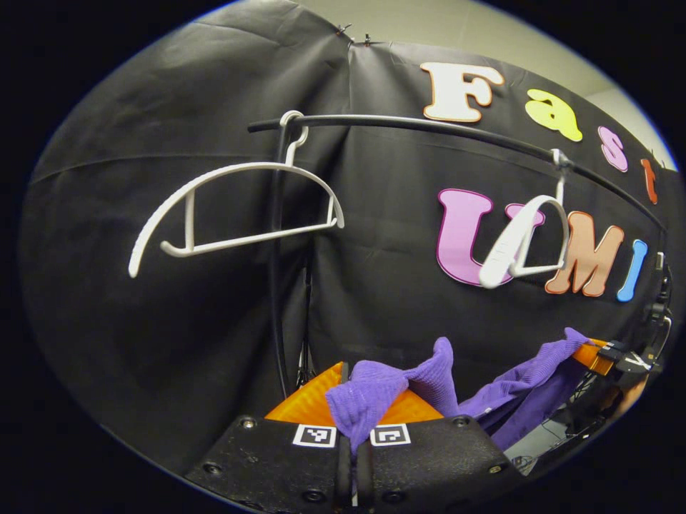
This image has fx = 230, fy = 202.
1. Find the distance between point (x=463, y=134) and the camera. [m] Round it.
About 0.20 m.
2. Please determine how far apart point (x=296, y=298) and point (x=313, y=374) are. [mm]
That's roughly 437 mm.
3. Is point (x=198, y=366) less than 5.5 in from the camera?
nope
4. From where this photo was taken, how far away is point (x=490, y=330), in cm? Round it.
Around 56 cm.
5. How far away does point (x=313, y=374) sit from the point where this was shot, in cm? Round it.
Roughly 82 cm from the viewpoint.
